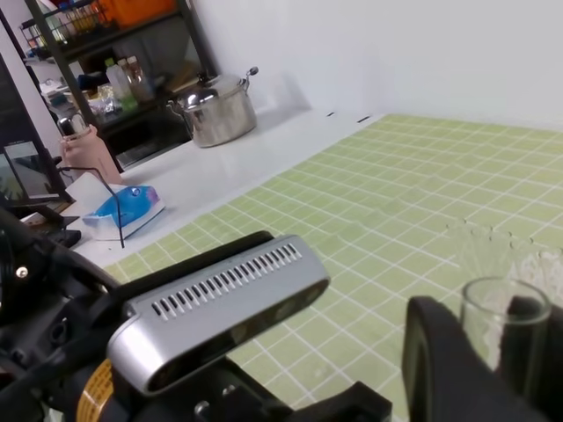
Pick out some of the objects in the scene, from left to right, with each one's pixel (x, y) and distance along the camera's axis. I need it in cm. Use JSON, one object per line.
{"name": "black monitor", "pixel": [31, 181], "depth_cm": 111.7}
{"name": "pink thermos", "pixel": [81, 146], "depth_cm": 123.7}
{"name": "black metal shelf", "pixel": [99, 44], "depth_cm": 175.3}
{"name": "clear plastic bottle", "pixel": [116, 76], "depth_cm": 178.7}
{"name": "clear plastic bottle", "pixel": [122, 63], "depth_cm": 181.5}
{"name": "blue tissue pack", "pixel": [138, 204], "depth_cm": 104.3}
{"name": "clear plastic bottle", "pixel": [142, 88], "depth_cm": 180.5}
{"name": "silver metal pot", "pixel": [219, 110], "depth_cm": 136.4}

